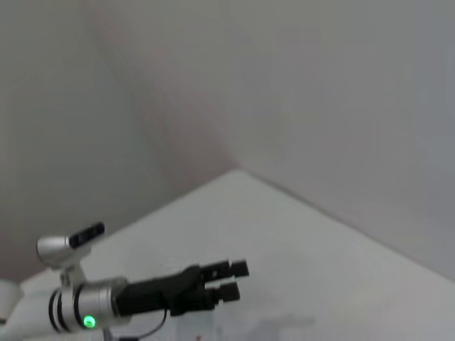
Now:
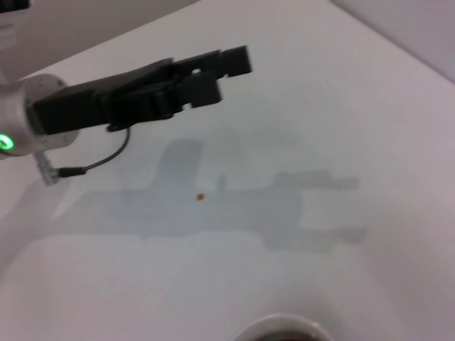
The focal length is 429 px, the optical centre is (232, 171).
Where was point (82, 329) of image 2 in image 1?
out of view
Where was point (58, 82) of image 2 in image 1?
[125, 281]
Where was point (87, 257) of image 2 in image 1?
out of view
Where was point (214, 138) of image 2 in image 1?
hidden
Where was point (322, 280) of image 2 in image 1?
out of view
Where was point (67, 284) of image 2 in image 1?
out of view
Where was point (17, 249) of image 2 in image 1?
out of view
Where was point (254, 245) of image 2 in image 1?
out of view
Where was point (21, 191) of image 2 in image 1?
out of view
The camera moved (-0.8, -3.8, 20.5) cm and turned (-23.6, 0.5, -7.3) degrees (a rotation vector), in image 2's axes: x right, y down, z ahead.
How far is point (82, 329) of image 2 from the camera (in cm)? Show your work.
In image 1: out of view, so can't triangulate
Estimated depth ≈ 38.4 cm
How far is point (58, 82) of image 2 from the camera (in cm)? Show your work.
In image 1: (125, 281)
Lens distortion: small
Corrected for the turn = (125, 281) rotated by (23.6, -0.5, 7.3) degrees = (121, 87)
Shift in x = 121 - 58 = 63 px
Pixels from centre = 121 - 232 = -111 px
Depth = (focal length * move right - pixels from centre * move ahead) / shift = (429 * (-0.8) - (-111) * 20.5) / 63 = (-343.2 - (-2275.5)) / 63 = 1932.3 / 63 = 30.7 cm
